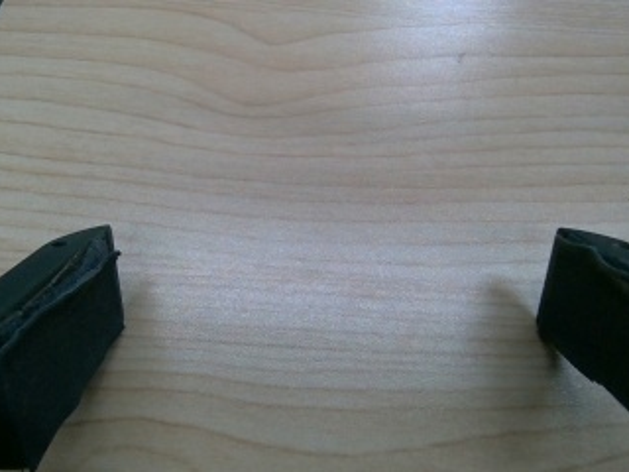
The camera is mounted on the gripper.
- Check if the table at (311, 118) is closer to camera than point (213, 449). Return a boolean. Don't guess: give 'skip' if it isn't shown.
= false
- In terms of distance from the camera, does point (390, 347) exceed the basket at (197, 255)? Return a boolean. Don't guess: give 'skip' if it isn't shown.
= skip
